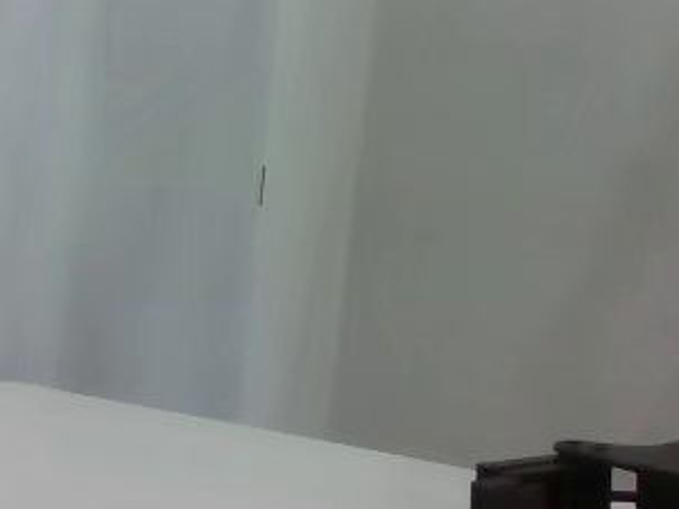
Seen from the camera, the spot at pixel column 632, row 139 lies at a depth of 159.9 cm.
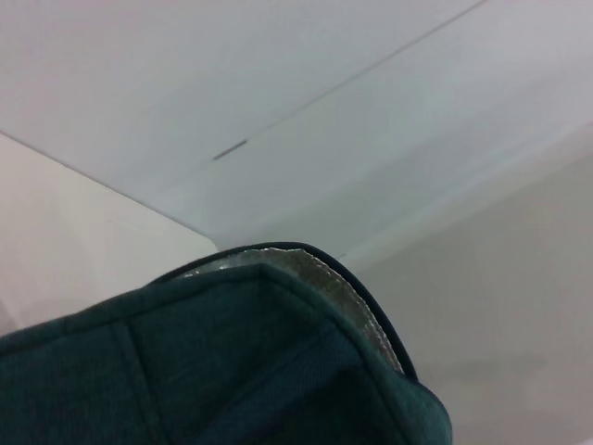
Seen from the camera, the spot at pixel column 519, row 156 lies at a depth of 114.5 cm.
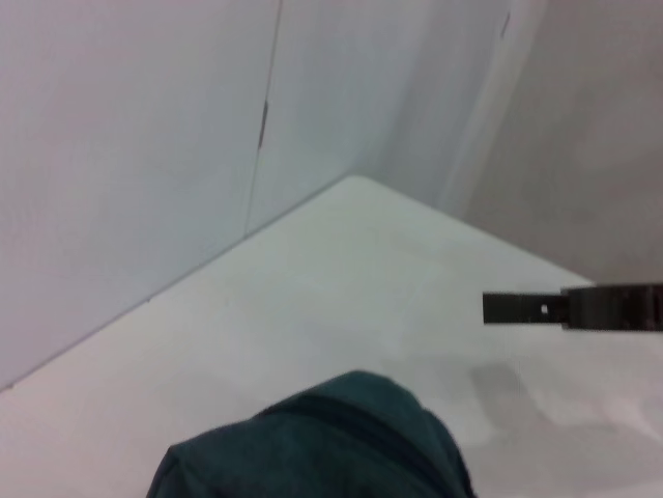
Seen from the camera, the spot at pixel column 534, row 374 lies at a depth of 57.5 cm.
